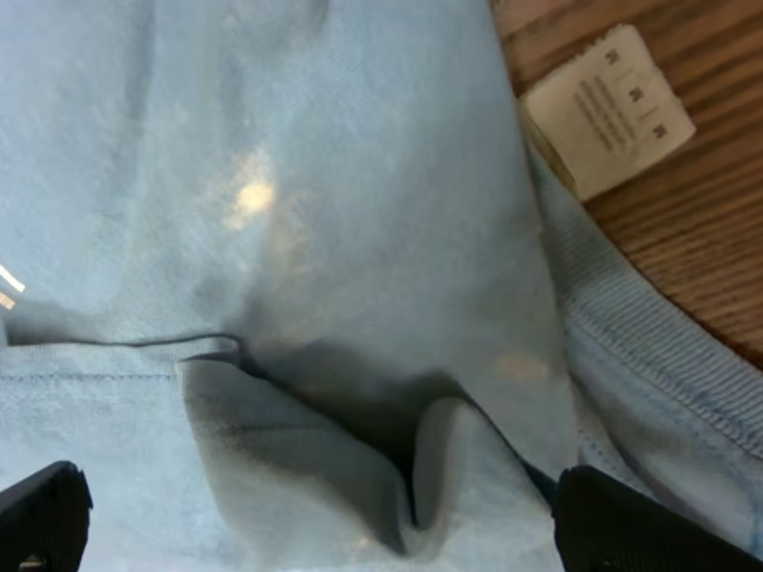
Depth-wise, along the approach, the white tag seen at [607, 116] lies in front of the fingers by 4.3 cm.
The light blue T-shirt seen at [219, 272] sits 6.9 cm from the gripper's fingertips.
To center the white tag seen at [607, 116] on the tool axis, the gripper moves 5.9 cm right and 5.9 cm up.
